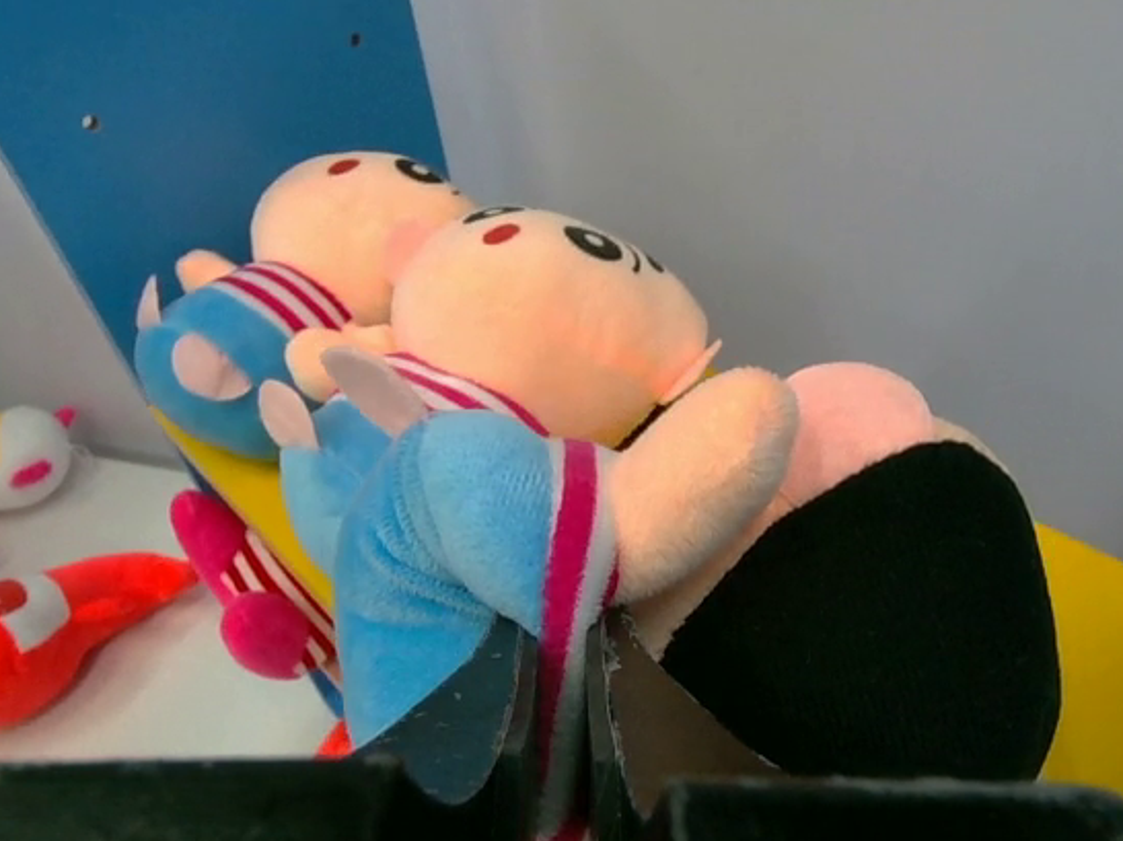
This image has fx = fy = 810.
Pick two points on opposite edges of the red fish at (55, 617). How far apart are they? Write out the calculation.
Real size: about 8.7 cm
Opposite edges: (44, 572), (71, 681)
Apparent size = sqrt((71 - 44)^2 + (681 - 572)^2) = 112 px
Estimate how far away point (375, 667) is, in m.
0.142
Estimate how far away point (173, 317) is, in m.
0.314
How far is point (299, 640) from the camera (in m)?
0.398
